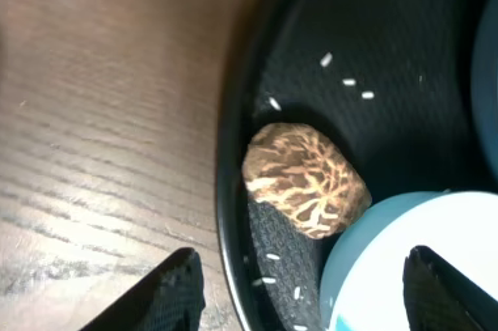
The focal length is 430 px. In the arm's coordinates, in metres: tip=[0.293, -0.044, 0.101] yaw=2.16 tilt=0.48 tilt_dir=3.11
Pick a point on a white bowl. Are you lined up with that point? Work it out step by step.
White bowl: pixel (475, 215)
Spot straight below the gripper: (240, 182)
Gap right in the image: about 0.104 m
Gap up in the image: about -0.017 m
Image right, in the arm's axes = (cos(yaw), sin(yaw)) = (cos(2.16), sin(2.16)) = (-0.556, 0.831)
Image up, in the arm's axes = (-sin(yaw), cos(yaw)) = (-0.831, -0.556)
Move = gap right * image right + gap up * image up = 0.104 * (-0.556, 0.831) + (-0.017) * (-0.831, -0.556) = (-0.044, 0.096) m
New position = tip + move = (0.293, -0.044) + (-0.044, 0.096) = (0.249, 0.052) m
Length of the move = sqrt((-0.044)^2 + 0.096^2) = 0.106 m
Lined up (within 0.02 m)? 0.106 >= 0.02, so no
